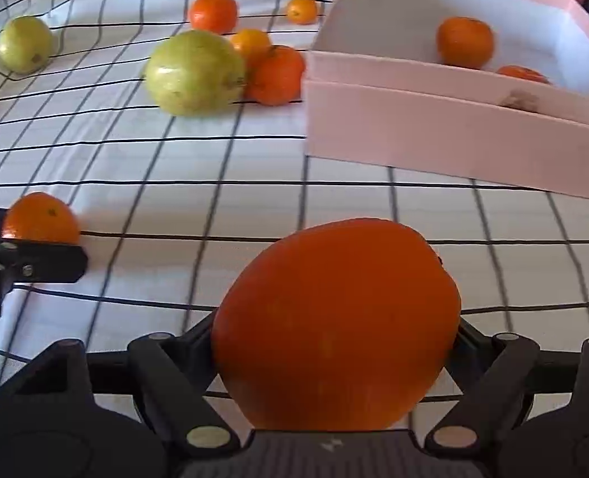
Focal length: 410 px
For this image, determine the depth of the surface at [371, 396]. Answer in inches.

4.0

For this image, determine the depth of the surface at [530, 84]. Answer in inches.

6.7

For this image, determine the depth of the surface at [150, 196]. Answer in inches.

9.1

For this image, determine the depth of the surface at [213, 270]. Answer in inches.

7.8

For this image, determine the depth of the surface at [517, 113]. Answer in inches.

7.1

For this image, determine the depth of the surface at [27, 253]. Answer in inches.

5.9

